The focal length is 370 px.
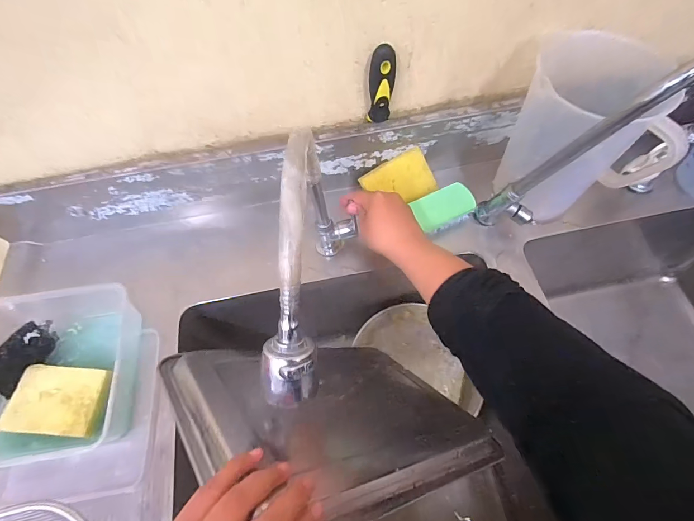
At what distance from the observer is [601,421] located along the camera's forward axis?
268 millimetres

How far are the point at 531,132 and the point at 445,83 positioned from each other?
134mm

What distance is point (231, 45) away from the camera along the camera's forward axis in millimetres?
408

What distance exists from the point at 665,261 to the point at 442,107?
0.679 metres

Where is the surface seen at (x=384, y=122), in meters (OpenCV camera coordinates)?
(0.052, -0.192, 0.515)

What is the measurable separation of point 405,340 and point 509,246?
0.235 metres

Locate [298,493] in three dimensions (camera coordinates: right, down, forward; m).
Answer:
(-0.033, 0.159, 0.251)

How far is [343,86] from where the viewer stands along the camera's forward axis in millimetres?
477

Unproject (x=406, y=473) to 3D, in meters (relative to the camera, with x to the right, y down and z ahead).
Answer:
(0.055, 0.196, 0.340)

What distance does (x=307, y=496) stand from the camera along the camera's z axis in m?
0.258

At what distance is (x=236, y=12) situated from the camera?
383mm

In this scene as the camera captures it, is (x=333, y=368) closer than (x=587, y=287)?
Yes

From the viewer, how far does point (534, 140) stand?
0.461 m

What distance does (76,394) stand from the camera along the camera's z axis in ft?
1.466

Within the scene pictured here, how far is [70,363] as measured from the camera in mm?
490

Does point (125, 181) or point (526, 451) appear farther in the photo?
point (125, 181)

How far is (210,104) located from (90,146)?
18.1 cm

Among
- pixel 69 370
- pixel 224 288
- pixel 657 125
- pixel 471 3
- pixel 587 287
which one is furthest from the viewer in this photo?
pixel 587 287

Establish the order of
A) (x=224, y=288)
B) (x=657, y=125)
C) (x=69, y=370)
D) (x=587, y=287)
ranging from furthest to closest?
(x=587, y=287)
(x=224, y=288)
(x=69, y=370)
(x=657, y=125)

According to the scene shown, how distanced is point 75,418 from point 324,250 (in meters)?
0.370

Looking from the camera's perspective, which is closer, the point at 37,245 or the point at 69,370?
the point at 69,370

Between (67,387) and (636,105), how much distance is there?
2.248 ft

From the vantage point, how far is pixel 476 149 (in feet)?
1.958
